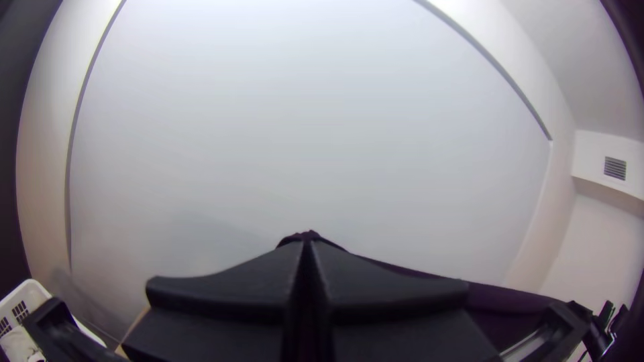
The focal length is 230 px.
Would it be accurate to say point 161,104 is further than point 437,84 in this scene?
No

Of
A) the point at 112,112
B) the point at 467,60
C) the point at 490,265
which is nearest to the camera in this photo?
the point at 112,112

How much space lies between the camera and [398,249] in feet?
1.889

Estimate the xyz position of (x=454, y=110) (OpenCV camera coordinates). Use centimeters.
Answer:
(41.7, -21.1, 52.7)

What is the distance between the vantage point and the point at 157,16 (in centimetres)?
38.7

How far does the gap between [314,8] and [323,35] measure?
83mm

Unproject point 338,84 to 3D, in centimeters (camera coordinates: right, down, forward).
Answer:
(7.4, -22.9, 48.4)

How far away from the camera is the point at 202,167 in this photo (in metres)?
0.489

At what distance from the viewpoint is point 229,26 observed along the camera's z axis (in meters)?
0.425

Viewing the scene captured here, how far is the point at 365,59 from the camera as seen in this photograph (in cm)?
47.9

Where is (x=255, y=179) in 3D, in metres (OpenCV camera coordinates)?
(-0.110, -0.014, 0.507)

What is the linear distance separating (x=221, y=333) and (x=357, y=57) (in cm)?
56.8

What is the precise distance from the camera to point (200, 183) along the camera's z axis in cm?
49.6

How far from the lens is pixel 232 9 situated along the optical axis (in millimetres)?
416

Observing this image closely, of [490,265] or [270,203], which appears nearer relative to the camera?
[270,203]

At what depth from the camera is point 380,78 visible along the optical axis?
49.3cm

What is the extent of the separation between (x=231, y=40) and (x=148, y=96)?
0.787ft

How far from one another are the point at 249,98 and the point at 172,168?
0.245 m

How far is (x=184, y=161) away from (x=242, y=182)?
0.149 m

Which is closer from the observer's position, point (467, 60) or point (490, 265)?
point (467, 60)

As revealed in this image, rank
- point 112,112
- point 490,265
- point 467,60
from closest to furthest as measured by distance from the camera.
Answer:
point 112,112, point 467,60, point 490,265

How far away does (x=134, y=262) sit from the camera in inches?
20.34

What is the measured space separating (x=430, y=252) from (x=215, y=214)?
0.599m
